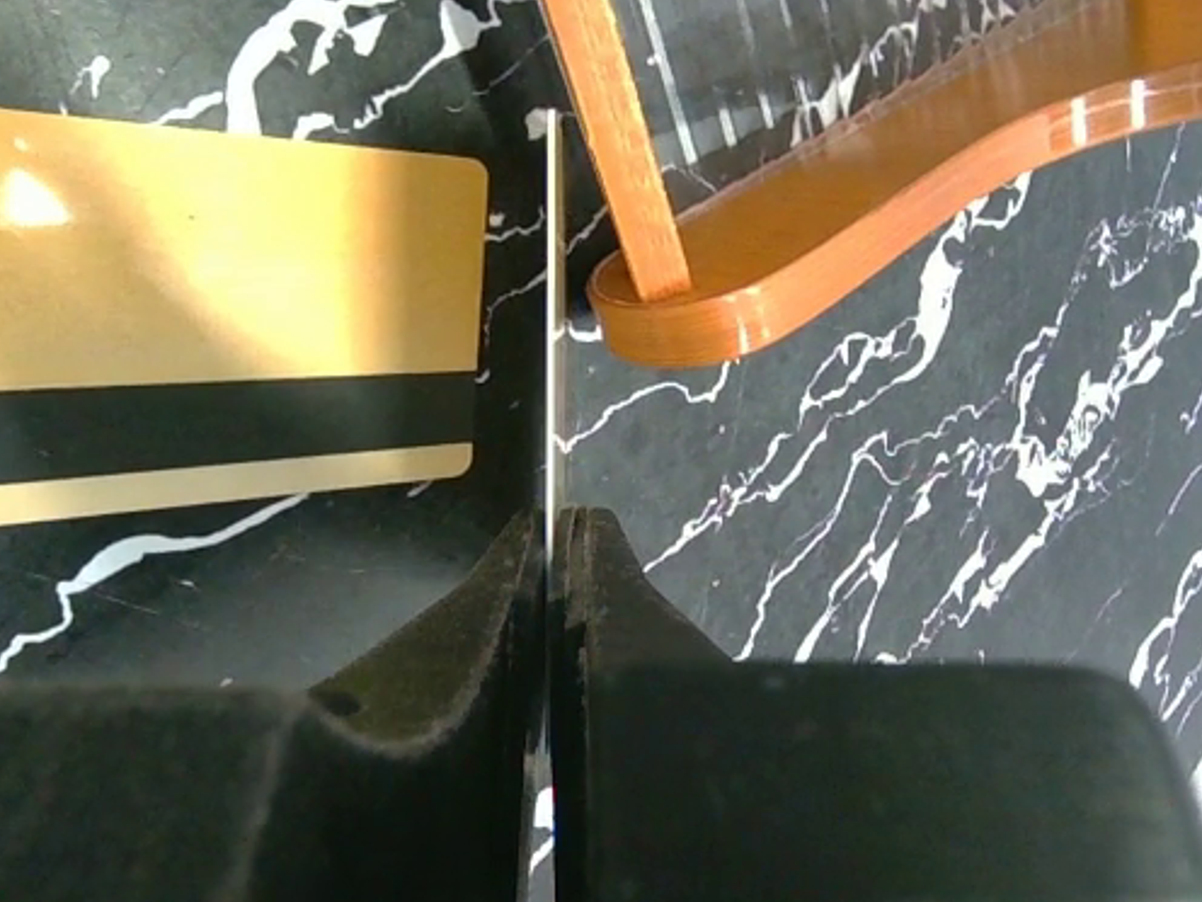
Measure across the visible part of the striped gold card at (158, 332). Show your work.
Physical size ≈ 5.4 cm
Edge pixels: (158, 127), (158, 507)
Size in pixels = 507 − 127 = 380 px
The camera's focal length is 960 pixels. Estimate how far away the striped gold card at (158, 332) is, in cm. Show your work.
Distance = focal length × physical size ÷ size in pixels = 960 × 5.4 ÷ 380 = 13.6 cm
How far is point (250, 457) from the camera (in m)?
0.145
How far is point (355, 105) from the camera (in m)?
0.142
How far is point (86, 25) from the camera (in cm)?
12.0
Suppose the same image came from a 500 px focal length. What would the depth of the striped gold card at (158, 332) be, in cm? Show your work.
Distance = focal length × physical size ÷ size in pixels = 500 × 5.4 ÷ 380 = 7.1 cm
